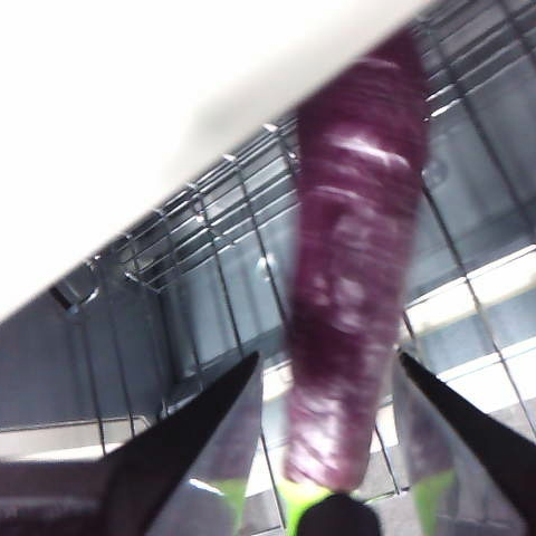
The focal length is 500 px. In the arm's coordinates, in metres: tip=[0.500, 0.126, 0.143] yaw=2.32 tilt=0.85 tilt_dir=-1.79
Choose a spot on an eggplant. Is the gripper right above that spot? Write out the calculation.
Eggplant: pixel (357, 279)
Where the gripper would land: (335, 364)
Error right in the image ≈ 0.009 m
Error up in the image ≈ 0.022 m
Image right, in the arm's axes = (cos(yaw), sin(yaw)) = (cos(2.32), sin(2.32)) = (-0.681, 0.732)
Image up, in the arm's axes = (-sin(yaw), cos(yaw)) = (-0.732, -0.681)
Move = error right × image right + error up × image up = 0.009 × (-0.681, 0.732) + 0.022 × (-0.732, -0.681) = (-0.022, -0.008) m
Goal = tip + move = (0.500, 0.126) + (-0.022, -0.008) = (0.478, 0.118) m
Distance to move = √((-0.022)² + (-0.008)²) = 0.023 m
Lined up (within 0.02 m)? 0.023 ≥ 0.02, so no
